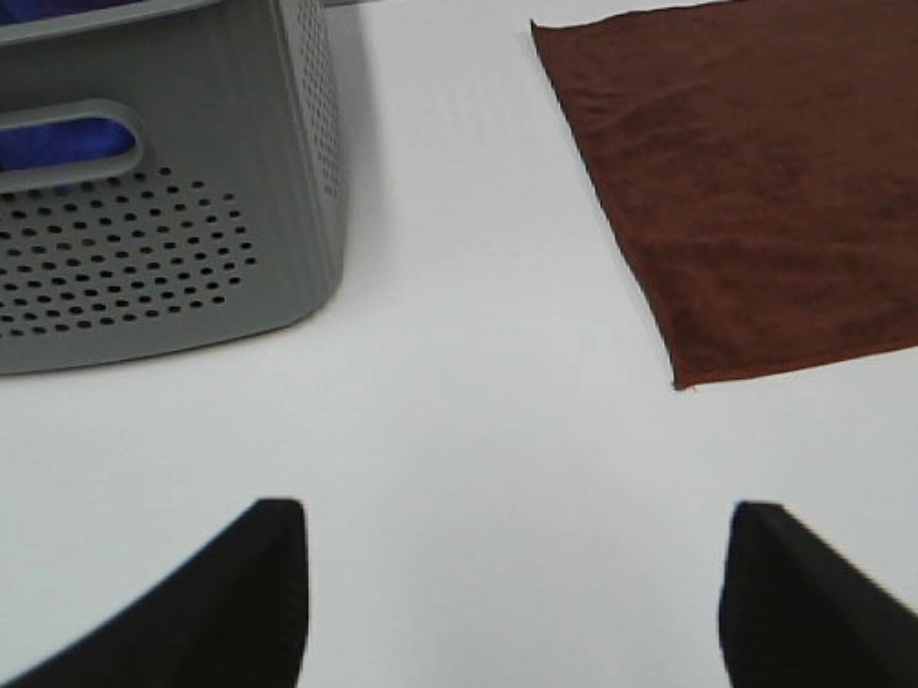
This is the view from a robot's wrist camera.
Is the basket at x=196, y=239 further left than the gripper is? Yes.
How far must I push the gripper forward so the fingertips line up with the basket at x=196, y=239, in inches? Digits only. 12.0
